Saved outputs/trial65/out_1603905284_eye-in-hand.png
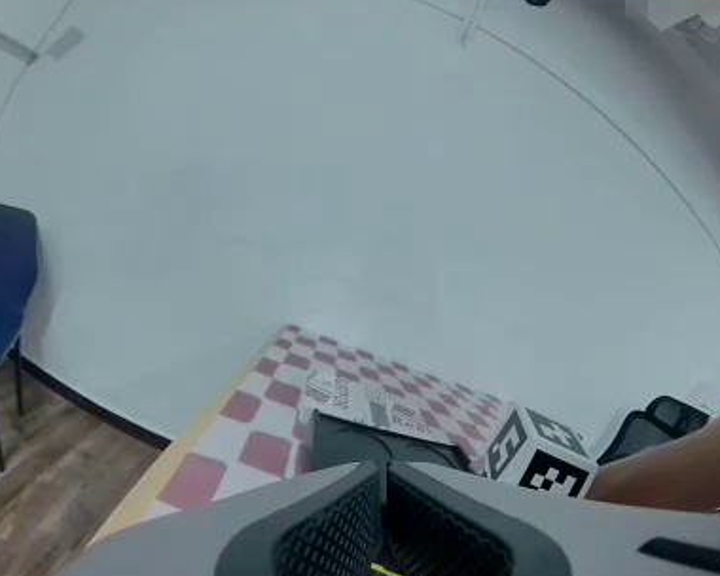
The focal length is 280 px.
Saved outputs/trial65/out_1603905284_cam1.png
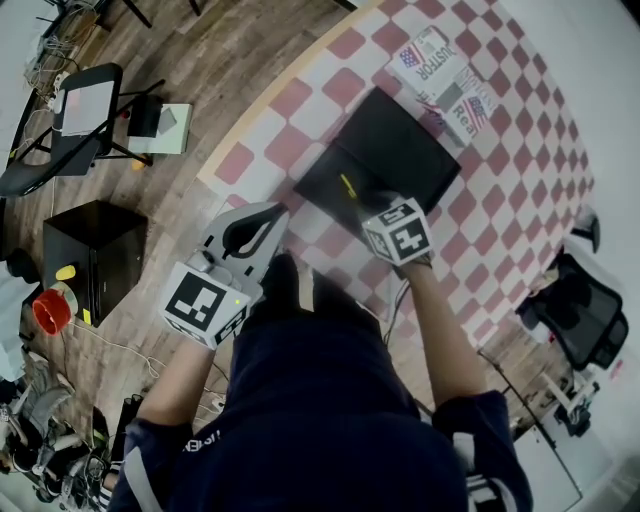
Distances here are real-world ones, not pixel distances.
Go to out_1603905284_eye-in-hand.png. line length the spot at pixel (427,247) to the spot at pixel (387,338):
35.8 cm
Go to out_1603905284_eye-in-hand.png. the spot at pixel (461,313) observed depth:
102.0 cm
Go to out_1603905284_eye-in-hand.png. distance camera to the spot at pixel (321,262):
98.9 cm
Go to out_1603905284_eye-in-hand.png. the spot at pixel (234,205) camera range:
95.9 cm
